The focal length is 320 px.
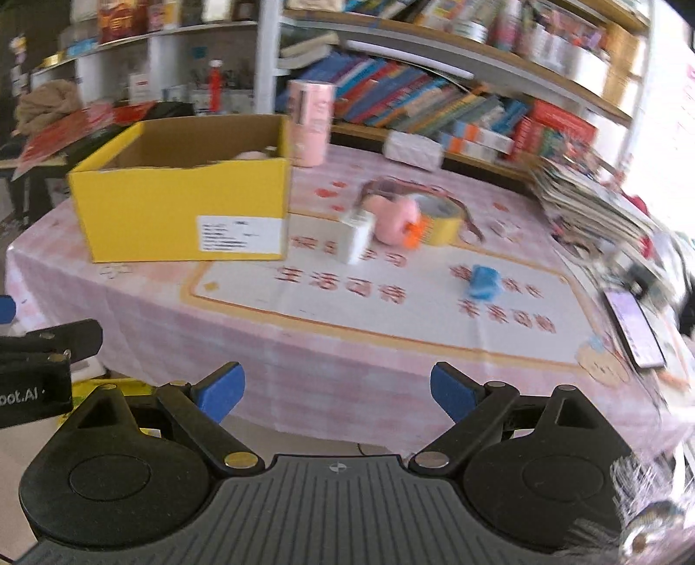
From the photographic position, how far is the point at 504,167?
69.9cm

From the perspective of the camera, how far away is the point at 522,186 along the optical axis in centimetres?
69.9

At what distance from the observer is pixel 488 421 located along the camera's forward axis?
0.224ft

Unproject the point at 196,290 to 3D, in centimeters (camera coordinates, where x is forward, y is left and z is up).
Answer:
(30.4, 13.8, -0.2)

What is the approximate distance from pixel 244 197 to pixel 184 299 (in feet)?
0.378

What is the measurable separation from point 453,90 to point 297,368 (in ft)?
2.476

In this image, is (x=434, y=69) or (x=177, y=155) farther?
(x=434, y=69)

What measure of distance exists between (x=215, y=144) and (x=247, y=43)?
2.315 ft

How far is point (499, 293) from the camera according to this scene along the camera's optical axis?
367mm

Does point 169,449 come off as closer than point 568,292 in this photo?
Yes

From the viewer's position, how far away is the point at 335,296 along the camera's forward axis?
1.065ft

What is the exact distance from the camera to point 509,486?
0.045 meters

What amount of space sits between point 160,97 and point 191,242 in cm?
83.5

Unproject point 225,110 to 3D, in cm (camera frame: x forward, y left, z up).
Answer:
(85.2, 33.8, 54.8)

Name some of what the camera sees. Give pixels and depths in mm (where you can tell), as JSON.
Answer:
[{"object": "phone", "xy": [634, 330]}, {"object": "yellow tape roll", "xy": [439, 217]}, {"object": "white charger", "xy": [354, 237], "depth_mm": 343}, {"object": "pink toy", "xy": [393, 220], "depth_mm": 376}, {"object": "pink cylinder", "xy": [311, 124], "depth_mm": 526}]

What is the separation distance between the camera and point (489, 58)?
60.1cm

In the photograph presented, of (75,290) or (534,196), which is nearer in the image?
(75,290)

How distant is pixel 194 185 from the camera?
0.911 feet
